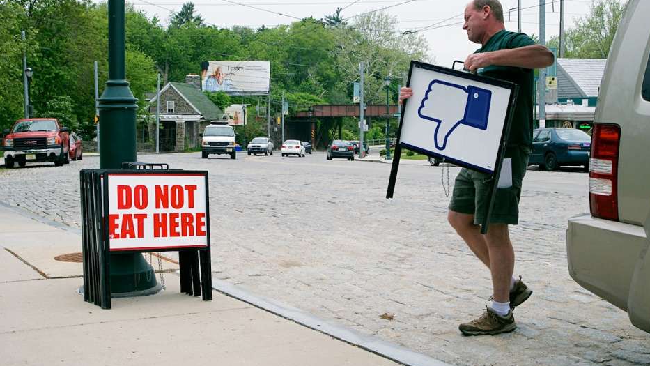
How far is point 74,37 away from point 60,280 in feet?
198

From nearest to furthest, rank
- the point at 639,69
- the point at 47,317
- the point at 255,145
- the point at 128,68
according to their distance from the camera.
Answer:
the point at 639,69
the point at 47,317
the point at 255,145
the point at 128,68

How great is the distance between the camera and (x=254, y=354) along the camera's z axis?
14.2 ft

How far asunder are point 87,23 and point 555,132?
4546cm

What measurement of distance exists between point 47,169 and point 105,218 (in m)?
24.6

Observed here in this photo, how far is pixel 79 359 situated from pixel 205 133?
43977 millimetres

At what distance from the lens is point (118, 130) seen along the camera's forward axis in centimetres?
586

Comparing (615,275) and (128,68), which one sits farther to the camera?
(128,68)

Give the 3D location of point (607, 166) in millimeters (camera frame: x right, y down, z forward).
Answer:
(1238, -73, 3470)

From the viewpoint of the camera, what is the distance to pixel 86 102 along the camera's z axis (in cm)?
6617

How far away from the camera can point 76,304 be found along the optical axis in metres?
5.54

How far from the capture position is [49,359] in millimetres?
4217

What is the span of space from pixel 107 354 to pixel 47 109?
59.3m

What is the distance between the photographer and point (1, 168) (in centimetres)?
2975

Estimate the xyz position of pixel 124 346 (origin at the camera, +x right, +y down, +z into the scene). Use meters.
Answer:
(-1.14, 0.93, 4.49)

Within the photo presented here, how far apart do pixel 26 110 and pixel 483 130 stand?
40.8m

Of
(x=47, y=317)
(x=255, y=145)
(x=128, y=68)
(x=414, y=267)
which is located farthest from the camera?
(x=128, y=68)

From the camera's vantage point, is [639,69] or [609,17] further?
[609,17]

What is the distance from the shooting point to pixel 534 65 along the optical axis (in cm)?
444

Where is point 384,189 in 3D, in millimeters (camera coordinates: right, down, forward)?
(1348, 159, 18026)

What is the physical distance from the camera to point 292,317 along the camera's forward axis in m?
5.18

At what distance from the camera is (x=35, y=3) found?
60387 millimetres

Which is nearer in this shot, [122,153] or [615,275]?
[615,275]
